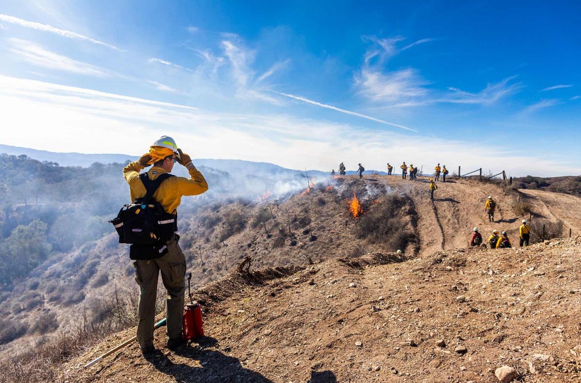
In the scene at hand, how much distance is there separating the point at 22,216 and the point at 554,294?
7103cm

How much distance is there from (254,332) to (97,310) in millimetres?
26953

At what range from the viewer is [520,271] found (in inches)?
170

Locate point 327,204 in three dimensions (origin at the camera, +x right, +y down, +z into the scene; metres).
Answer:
(3.53, 1.24, 27.94)

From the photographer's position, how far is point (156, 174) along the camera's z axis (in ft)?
11.0

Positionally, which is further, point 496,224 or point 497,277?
point 496,224

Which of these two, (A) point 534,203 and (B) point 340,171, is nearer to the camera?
(A) point 534,203

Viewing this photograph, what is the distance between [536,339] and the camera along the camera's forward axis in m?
2.58

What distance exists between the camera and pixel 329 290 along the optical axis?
4703 millimetres

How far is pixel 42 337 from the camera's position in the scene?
22141mm

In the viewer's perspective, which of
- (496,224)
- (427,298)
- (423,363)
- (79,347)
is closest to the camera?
(423,363)

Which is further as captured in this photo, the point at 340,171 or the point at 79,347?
the point at 340,171

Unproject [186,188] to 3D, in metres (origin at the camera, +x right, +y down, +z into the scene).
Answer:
(-1.19, -0.04, 3.29)

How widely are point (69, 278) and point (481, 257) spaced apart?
44.3 metres

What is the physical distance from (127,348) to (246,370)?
180 centimetres

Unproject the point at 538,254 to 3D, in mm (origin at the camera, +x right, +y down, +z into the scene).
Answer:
(4174, 1055, 4863)

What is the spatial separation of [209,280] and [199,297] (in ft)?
59.3

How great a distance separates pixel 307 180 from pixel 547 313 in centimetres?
3472

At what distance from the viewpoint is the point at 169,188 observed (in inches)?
128

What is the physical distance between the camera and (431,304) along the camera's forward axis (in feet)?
12.1

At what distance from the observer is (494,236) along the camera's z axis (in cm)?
1081

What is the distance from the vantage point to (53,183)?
65250mm

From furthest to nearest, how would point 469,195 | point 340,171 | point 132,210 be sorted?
point 340,171
point 469,195
point 132,210
